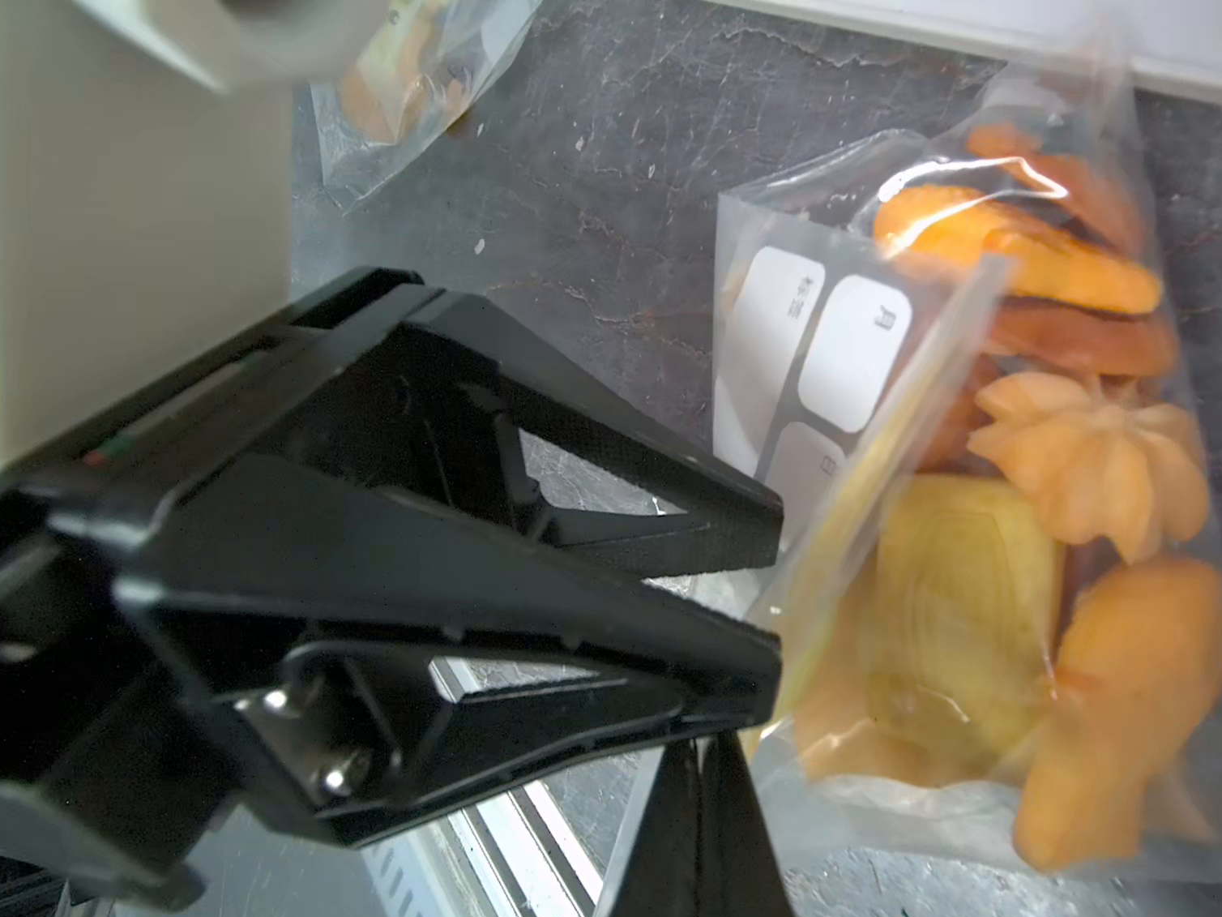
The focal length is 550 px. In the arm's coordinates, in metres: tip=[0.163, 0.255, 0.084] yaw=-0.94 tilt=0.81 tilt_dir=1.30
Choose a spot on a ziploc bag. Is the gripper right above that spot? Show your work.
Ziploc bag: at (1017, 717)
Where the gripper would land: (803, 715)
Gap right in the picture: about 0.047 m
Gap up in the picture: about 0.007 m
Picture right, in the arm's axes = (cos(yaw), sin(yaw)) = (cos(-0.94), sin(-0.94)) = (0.590, -0.808)
Picture up, in the arm's axes = (-sin(yaw), cos(yaw)) = (0.808, 0.590)
Move = gap right * picture right + gap up * picture up = 0.047 * (0.590, -0.808) + 0.007 * (0.808, 0.590) = (0.033, -0.034) m
New position = tip + move = (0.163, 0.255) + (0.033, -0.034) = (0.196, 0.221) m
Distance to move = sqrt(0.033^2 + (-0.034)^2) = 0.047 m
Lined up (within 0.02 m)? 0.047 >= 0.02, so no
